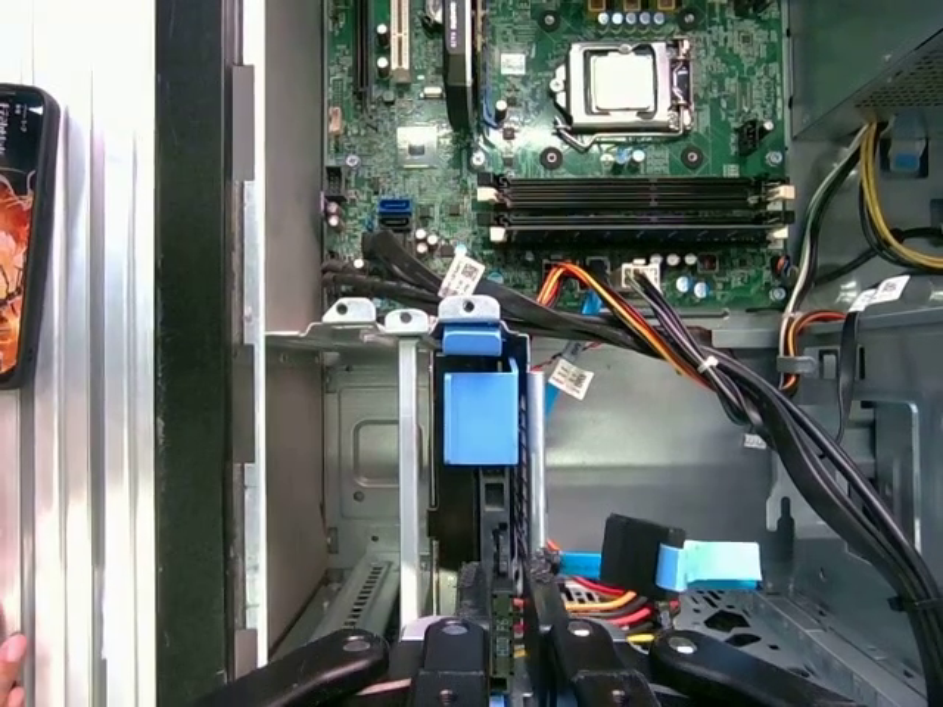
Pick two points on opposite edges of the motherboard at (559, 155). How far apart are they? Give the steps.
Real size ≈ 24.6 cm
Endpoints: (326, 155), (786, 155)
Apparent size = 786 − 326 = 460 px
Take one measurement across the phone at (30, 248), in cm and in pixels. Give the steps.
Real size ≈ 16.2 cm
Endpoints: (30, 87), (30, 379)
Apparent size = 379 − 87 = 292 px
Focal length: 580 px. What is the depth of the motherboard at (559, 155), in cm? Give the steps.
Distance = focal length × real size ÷ apparent size = 580 × 24.6 ÷ 460 = 31.0 cm
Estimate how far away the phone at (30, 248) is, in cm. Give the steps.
Distance = focal length × real size ÷ apparent size = 580 × 16.2 ÷ 292 = 32.2 cm
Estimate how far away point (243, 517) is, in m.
0.16
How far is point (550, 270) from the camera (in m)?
0.28
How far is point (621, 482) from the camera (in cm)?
32.7
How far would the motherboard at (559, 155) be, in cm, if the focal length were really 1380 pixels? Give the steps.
Distance = focal length × real size ÷ apparent size = 1380 × 24.6 ÷ 460 = 73.8 cm
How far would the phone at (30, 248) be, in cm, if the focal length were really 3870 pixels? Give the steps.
Distance = focal length × real size ÷ apparent size = 3870 × 16.2 ÷ 292 = 214.7 cm
